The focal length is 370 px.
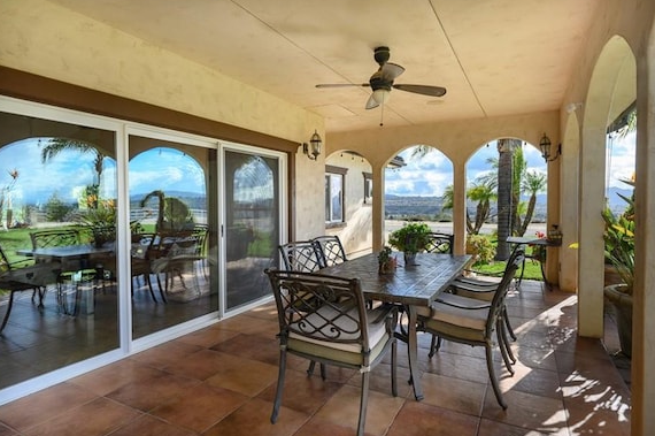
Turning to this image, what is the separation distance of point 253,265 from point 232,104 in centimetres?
202

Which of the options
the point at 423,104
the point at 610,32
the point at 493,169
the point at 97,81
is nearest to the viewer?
the point at 610,32

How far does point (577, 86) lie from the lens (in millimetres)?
3775

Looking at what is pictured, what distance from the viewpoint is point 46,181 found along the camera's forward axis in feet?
9.30

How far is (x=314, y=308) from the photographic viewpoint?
2.44m

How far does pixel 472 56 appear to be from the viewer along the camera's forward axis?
3.62 metres

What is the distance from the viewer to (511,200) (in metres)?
8.00

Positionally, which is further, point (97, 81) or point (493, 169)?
point (493, 169)

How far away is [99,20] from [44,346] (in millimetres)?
2567

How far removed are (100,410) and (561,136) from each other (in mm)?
6095

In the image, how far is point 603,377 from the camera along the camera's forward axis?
2770 mm

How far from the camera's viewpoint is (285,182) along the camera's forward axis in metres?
5.34

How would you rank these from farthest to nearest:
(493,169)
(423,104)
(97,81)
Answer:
1. (493,169)
2. (423,104)
3. (97,81)

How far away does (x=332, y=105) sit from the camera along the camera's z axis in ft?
18.0

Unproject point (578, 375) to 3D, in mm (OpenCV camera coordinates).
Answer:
(1892, 1184, 2818)

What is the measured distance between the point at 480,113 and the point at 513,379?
14.3 feet

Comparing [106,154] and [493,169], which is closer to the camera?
[106,154]

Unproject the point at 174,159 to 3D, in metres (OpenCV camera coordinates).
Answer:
(-1.55, -0.60, 3.80)

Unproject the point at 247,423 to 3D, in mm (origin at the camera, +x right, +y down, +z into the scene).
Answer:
(-488, 1260, 2333)

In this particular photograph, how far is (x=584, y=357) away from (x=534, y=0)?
2831mm

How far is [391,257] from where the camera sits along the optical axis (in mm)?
3090

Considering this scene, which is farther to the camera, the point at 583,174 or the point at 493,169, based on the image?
the point at 493,169

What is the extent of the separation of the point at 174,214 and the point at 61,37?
1.73m
